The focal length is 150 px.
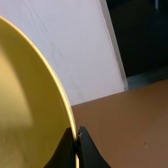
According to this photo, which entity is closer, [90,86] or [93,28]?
[93,28]

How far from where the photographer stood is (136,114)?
0.738 meters

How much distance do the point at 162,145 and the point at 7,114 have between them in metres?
0.665

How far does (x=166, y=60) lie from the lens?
0.862 meters

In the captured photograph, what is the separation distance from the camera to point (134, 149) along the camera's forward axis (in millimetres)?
646

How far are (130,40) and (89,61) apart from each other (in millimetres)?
243

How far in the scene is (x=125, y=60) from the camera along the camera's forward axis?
0.826 metres

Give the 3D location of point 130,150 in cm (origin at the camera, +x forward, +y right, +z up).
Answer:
(64.8, 19.3, -28.0)

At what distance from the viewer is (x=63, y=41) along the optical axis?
1.902 feet

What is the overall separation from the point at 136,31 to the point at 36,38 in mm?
461

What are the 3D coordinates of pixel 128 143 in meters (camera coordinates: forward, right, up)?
(0.669, 0.189, -0.257)

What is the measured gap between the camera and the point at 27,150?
12.1 centimetres

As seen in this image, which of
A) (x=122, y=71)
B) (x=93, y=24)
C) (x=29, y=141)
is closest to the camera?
(x=29, y=141)

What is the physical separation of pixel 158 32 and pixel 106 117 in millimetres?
482

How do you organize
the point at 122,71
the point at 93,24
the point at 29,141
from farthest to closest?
the point at 122,71 → the point at 93,24 → the point at 29,141

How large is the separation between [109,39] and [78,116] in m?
0.444

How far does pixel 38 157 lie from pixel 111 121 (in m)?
0.670

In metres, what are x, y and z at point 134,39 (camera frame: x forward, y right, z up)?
(0.754, 0.242, 0.214)

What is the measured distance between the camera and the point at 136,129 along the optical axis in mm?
696

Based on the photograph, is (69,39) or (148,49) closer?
(69,39)

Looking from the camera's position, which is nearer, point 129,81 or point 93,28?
point 93,28

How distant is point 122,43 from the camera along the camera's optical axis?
2.483ft
